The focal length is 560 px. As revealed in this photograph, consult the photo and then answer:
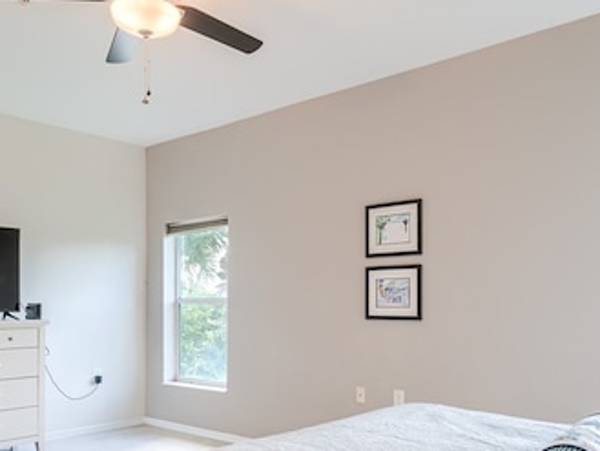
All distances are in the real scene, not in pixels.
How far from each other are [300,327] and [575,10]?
8.02 ft

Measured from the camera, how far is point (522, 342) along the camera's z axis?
2943 millimetres

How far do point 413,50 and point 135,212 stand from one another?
2948 millimetres

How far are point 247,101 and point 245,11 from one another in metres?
1.25

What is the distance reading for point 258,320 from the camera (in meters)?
4.19

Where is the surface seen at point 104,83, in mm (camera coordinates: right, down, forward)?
(-1266, -894, 3824)

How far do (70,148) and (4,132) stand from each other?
1.69 feet

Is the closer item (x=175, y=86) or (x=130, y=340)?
(x=175, y=86)

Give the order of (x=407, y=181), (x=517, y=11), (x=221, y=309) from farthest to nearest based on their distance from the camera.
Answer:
(x=221, y=309) → (x=407, y=181) → (x=517, y=11)

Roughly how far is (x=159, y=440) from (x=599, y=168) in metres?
3.58

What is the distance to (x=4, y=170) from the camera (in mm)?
4358

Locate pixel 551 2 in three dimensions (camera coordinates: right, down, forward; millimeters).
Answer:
(1203, -1037, 2843)

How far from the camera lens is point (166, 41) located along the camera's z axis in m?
3.24

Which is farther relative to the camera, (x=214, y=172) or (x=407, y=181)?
(x=214, y=172)

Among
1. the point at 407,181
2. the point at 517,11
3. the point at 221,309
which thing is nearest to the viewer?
the point at 517,11

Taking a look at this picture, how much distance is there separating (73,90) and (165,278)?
1.77m

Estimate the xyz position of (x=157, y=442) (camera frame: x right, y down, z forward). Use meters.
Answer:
(-1.12, 1.71, 4.20)

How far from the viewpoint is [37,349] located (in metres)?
3.80

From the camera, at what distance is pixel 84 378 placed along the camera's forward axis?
457cm

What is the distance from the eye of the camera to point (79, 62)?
3514mm

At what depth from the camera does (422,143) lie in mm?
3515

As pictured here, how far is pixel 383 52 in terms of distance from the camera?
132 inches
